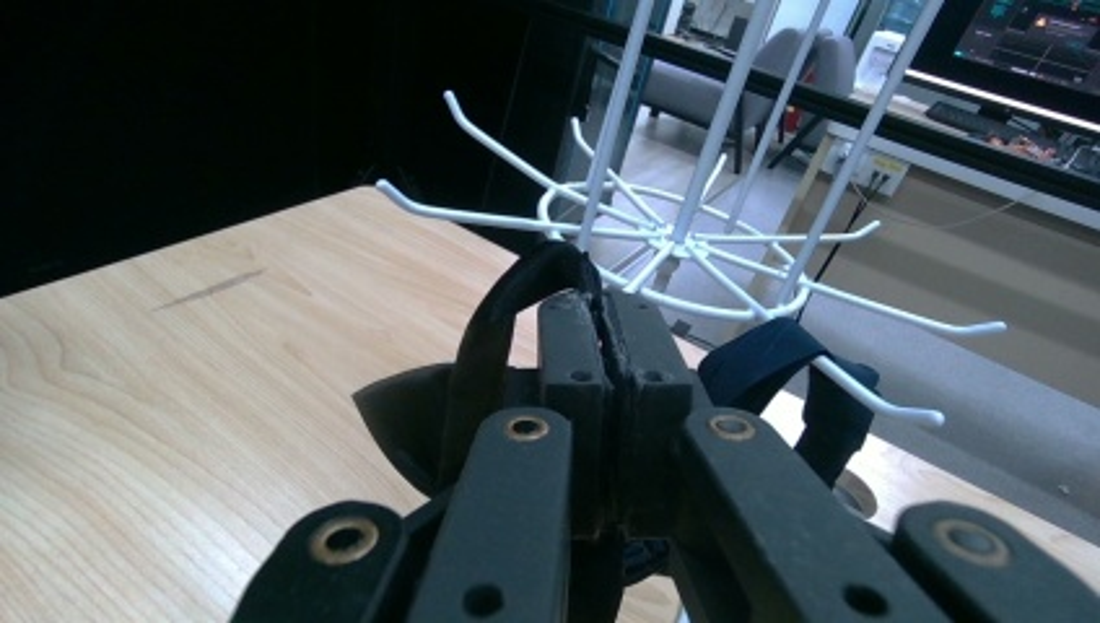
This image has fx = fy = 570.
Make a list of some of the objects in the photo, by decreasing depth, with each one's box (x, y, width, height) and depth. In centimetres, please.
1. gray chair: [641, 29, 161, 142], 281.2 cm
2. computer monitor: [905, 0, 195, 135], 141.9 cm
3. black keyboard: [926, 101, 130, 47], 141.1 cm
4. dark blue strap: [698, 317, 130, 98], 15.8 cm
5. dark blue strap: [794, 356, 85, 132], 15.4 cm

